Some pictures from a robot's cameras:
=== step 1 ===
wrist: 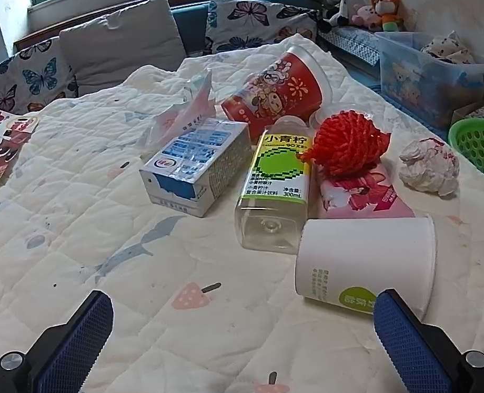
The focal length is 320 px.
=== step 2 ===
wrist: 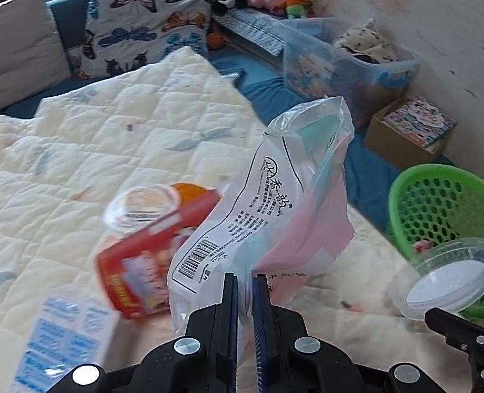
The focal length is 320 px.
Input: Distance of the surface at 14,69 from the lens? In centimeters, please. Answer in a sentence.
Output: The photo places the surface at 14,69 at a depth of 103.5 centimetres.
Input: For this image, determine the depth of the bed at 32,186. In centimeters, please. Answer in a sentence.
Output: The camera sees the bed at 32,186 at a depth of 32.8 centimetres.
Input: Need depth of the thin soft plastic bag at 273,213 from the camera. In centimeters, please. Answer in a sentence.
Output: Relative to the camera, the thin soft plastic bag at 273,213 sits at a depth of 13.2 centimetres.
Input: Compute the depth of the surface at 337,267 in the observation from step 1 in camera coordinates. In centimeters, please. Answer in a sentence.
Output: Along the camera's viewing axis, the surface at 337,267 in the observation from step 1 is 17.8 centimetres out.
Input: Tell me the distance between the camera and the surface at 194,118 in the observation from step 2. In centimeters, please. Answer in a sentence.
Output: Measured from the camera, the surface at 194,118 in the observation from step 2 is 42.9 centimetres away.
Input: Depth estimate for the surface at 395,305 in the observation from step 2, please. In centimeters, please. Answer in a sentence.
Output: From the lens, the surface at 395,305 in the observation from step 2 is about 24.1 centimetres away.
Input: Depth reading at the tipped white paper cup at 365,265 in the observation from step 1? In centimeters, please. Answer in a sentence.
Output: The scene depth at the tipped white paper cup at 365,265 in the observation from step 1 is 17.0 centimetres.
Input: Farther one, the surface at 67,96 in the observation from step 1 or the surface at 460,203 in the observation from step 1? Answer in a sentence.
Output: Depth comparison of the surface at 67,96 in the observation from step 1 and the surface at 460,203 in the observation from step 1: the farther is the surface at 67,96 in the observation from step 1.
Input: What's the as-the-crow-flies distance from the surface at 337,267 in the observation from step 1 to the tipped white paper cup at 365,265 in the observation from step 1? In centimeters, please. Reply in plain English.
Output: Straight-line distance, the surface at 337,267 in the observation from step 1 to the tipped white paper cup at 365,265 in the observation from step 1: 1.7 centimetres.
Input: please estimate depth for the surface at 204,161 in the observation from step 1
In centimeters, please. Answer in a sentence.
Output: The camera is separated from the surface at 204,161 in the observation from step 1 by 28.8 centimetres.
